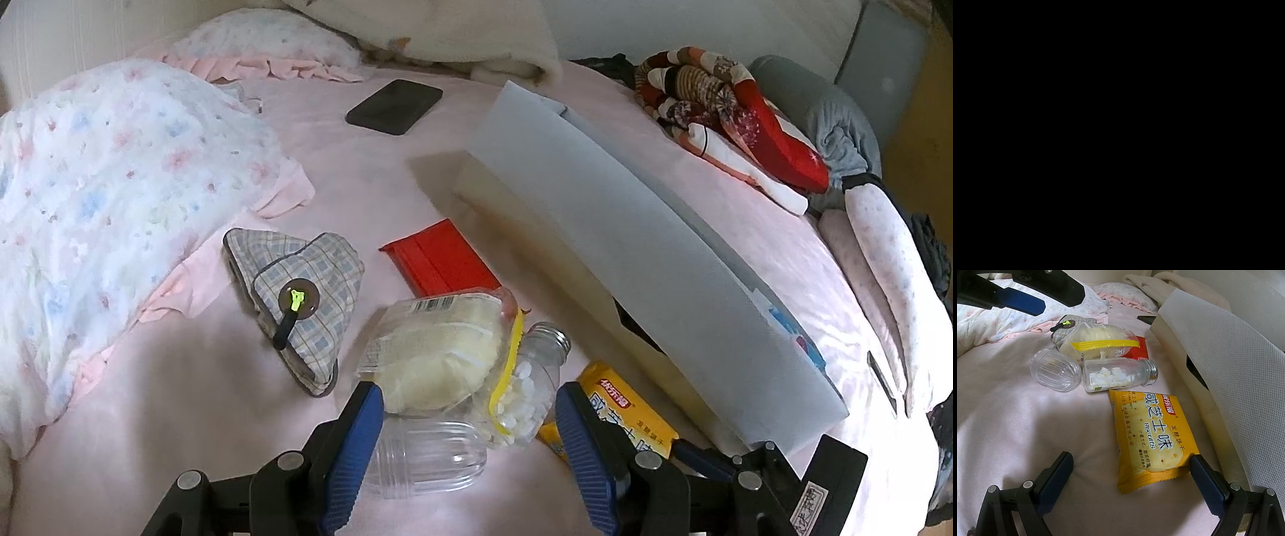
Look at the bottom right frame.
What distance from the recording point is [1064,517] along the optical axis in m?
0.07

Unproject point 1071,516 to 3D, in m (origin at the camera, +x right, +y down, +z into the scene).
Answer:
(-0.037, 0.078, 0.076)

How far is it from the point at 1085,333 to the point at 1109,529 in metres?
0.19

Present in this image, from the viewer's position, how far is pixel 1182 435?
12.1 cm

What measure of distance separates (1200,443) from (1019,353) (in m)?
0.30

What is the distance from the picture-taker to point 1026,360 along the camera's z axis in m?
0.19

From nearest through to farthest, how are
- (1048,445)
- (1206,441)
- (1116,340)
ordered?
(1048,445) < (1206,441) < (1116,340)

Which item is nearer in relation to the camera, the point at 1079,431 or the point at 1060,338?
the point at 1079,431

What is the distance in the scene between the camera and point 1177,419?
0.441 feet

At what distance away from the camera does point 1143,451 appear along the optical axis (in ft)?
0.35

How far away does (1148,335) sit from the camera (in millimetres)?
317

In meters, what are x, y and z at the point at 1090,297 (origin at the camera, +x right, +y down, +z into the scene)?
(-0.103, -0.337, 0.368)

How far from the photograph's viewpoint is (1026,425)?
11.9cm

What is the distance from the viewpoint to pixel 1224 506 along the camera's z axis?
0.05 meters

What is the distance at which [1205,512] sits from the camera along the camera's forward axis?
82 millimetres

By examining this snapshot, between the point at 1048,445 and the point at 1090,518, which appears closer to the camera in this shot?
the point at 1090,518

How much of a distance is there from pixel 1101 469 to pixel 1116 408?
0.06 metres

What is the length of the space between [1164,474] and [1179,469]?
1.5 centimetres

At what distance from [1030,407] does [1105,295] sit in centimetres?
68.3

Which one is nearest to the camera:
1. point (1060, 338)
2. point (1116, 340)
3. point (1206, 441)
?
point (1206, 441)

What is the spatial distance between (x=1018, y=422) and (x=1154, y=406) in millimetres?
138

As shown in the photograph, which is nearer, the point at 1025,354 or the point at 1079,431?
the point at 1079,431

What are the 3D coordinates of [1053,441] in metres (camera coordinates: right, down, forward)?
(-0.059, 0.032, 0.115)
